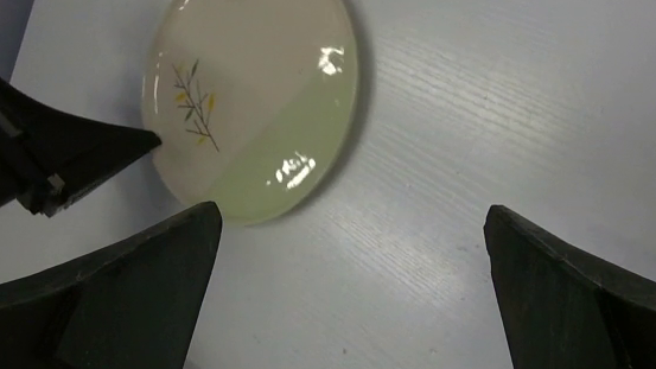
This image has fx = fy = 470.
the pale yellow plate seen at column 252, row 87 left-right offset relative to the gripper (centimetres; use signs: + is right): -8.3
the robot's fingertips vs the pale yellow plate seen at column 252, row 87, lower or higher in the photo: lower
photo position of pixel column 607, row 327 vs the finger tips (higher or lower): lower
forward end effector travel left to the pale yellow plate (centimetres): 18.3
